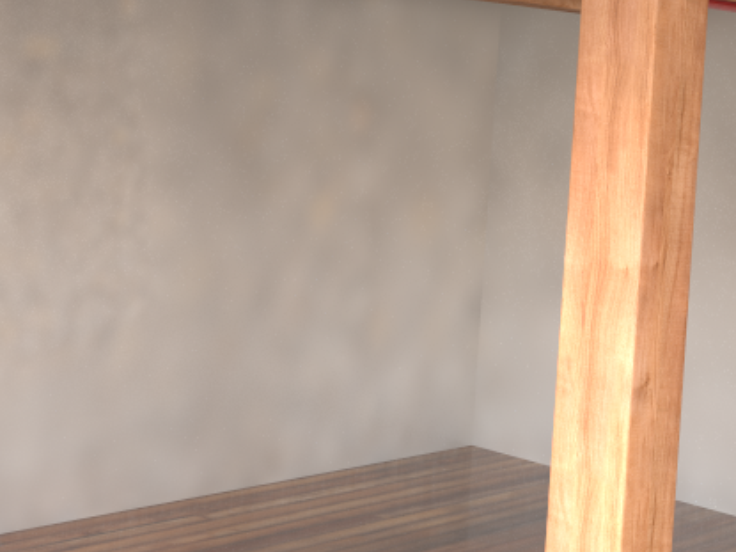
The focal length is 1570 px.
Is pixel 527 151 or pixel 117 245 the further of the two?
pixel 527 151

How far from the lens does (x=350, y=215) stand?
10.5 meters

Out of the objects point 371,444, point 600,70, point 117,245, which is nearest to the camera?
point 600,70

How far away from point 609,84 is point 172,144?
4.92 m

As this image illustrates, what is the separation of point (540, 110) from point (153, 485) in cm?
379

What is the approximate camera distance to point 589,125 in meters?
4.92

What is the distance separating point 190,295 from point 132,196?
78cm

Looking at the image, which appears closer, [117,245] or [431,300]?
[117,245]

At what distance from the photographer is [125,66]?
29.7 ft

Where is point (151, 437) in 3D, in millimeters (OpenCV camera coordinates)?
(-1286, 948, 9595)

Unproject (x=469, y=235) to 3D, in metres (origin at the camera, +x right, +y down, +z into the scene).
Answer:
(0.73, -0.30, 11.43)

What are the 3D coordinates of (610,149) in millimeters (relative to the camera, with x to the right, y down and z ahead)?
(758, -392, 4871)

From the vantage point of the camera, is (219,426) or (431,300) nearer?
(219,426)

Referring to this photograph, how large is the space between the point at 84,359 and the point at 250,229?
139cm

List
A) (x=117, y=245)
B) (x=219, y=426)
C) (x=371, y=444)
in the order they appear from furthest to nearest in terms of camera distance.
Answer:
(x=371, y=444) → (x=219, y=426) → (x=117, y=245)

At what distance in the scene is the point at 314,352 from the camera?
10.5 m

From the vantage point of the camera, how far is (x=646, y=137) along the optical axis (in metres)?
4.78

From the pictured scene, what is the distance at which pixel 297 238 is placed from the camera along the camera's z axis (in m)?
10.2

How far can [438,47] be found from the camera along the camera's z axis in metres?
10.9

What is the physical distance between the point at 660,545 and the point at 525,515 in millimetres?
4885

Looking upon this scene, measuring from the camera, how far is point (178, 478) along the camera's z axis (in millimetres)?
9789

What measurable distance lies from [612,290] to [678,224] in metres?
0.31

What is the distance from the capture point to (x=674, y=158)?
4.89 m
